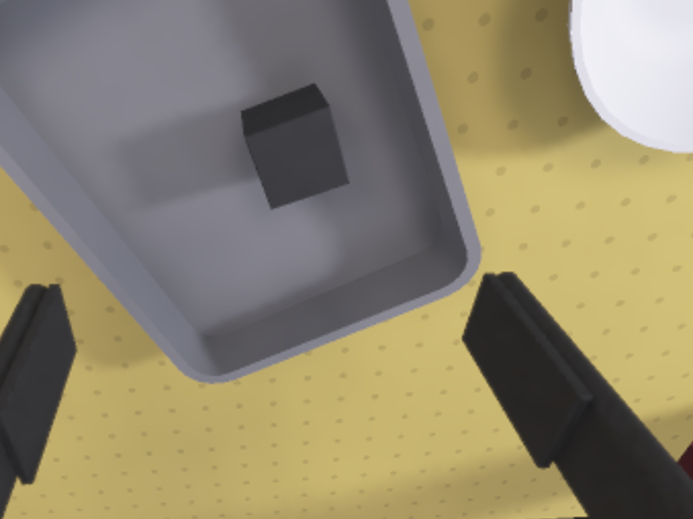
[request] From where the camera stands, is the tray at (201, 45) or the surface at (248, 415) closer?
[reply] That would be the tray at (201, 45).
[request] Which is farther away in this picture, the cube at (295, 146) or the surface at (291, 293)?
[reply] That would be the surface at (291, 293).
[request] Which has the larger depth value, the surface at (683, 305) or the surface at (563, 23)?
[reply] Looks like the surface at (683, 305).
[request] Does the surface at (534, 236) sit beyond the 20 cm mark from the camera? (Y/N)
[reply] Y
